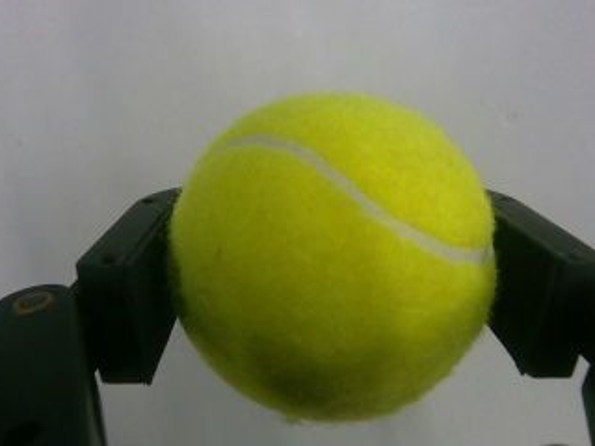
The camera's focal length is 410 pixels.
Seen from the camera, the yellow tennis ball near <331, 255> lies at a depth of 0.065 metres.
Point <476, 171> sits 0.151 metres from the camera.
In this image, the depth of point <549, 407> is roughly 0.153 metres.
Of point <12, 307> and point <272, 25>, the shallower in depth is point <12, 307>.
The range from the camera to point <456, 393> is 0.152 metres.
